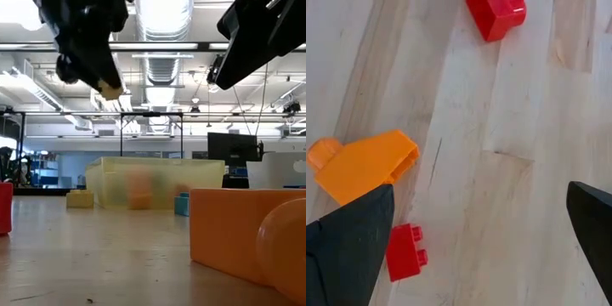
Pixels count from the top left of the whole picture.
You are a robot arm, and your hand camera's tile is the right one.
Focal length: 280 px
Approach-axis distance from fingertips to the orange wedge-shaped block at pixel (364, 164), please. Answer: around 76 millimetres
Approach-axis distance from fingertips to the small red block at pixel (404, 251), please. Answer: around 46 millimetres
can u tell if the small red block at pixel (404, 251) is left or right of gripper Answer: left
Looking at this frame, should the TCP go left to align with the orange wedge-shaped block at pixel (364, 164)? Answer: yes
